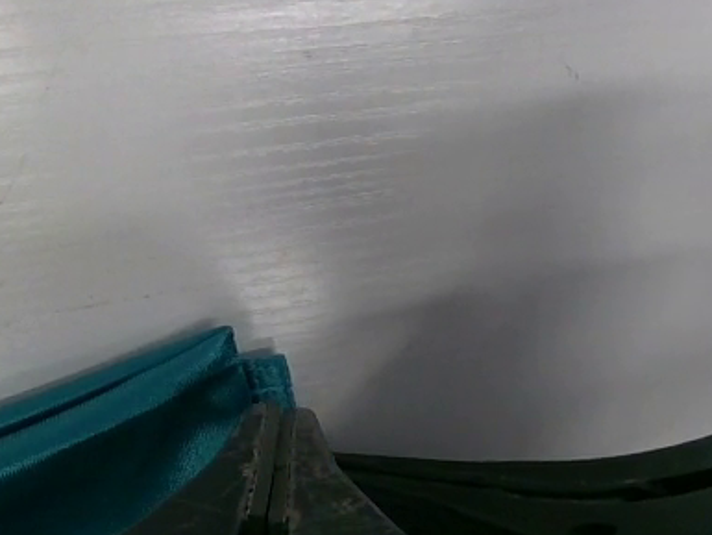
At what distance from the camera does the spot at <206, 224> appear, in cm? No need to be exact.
Depth: 15 centimetres.
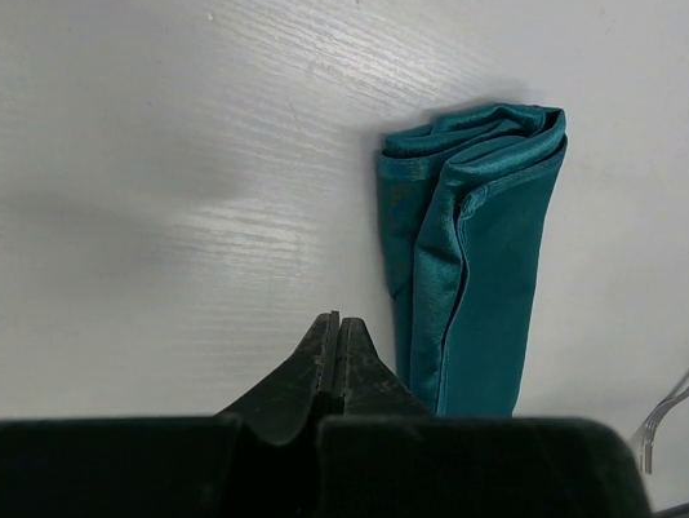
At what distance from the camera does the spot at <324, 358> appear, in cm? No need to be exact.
Depth: 11 centimetres.
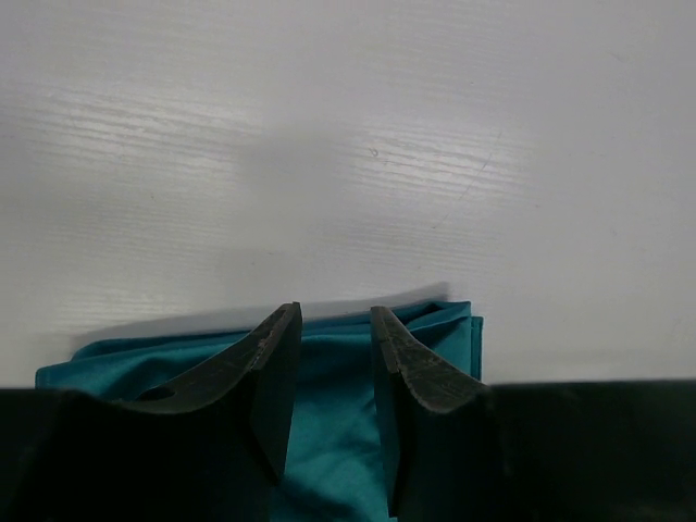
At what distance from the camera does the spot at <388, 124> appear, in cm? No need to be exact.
Depth: 24 centimetres.
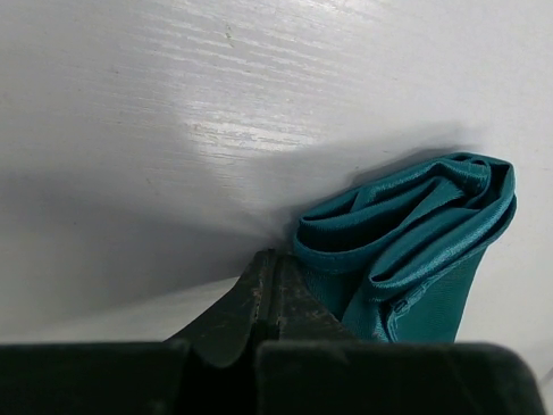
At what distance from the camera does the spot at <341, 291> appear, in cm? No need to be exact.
Depth: 15 centimetres.
